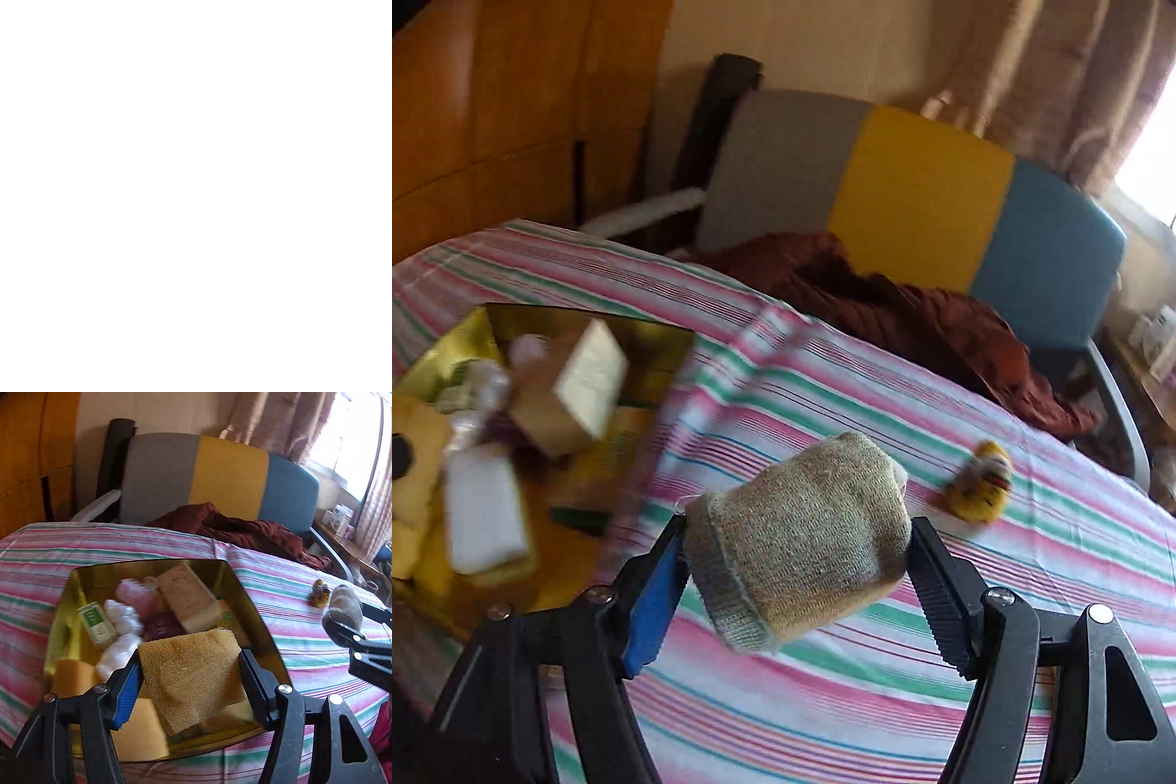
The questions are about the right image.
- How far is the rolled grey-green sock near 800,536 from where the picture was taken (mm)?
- 94 mm
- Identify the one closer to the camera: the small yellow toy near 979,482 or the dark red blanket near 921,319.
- the small yellow toy
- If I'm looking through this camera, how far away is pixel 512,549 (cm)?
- 16.6 cm
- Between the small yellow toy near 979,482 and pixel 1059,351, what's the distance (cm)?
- 76.9 cm
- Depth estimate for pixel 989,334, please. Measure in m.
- 0.492 m
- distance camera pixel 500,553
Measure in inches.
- 6.3 in
